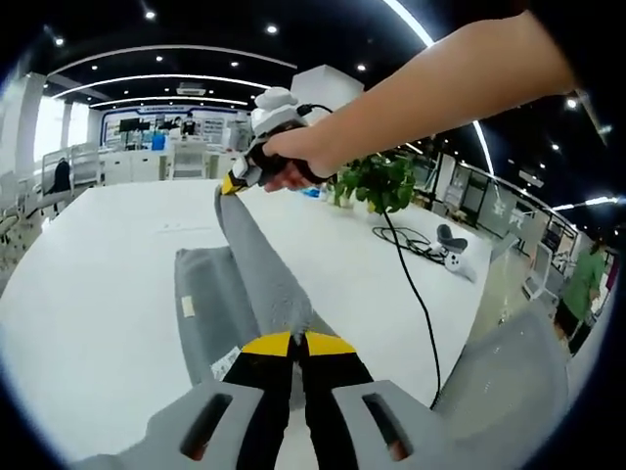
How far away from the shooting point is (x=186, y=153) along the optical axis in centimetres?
214.3

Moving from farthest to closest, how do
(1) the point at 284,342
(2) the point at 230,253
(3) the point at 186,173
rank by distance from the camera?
(3) the point at 186,173, (2) the point at 230,253, (1) the point at 284,342

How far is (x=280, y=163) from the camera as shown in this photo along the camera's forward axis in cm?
29.3

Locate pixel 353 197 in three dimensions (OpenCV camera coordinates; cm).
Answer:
(21.8, -19.4, 93.3)

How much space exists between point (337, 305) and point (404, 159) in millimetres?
684

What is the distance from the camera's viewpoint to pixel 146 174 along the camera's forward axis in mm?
1897

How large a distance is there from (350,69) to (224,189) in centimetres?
408.9

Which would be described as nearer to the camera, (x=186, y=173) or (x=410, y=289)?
(x=410, y=289)

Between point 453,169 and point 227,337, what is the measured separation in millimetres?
7209

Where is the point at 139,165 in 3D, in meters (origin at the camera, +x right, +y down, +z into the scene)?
(-2.035, -0.891, 1.796)

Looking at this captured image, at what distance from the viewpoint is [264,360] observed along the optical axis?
0.261ft

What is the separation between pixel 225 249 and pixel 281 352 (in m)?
0.384

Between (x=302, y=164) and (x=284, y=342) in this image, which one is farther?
(x=302, y=164)

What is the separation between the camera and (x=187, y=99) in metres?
4.602

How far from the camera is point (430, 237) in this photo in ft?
2.866

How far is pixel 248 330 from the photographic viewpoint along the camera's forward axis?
0.257 meters

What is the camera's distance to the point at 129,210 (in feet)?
1.591

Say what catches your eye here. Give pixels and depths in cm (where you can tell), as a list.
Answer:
- small white label (188, 306): 26.1 cm
- white table (98, 294)
- grey towel (256, 269)
- black cable (417, 294)
- potted plant (377, 181): 73.8 cm
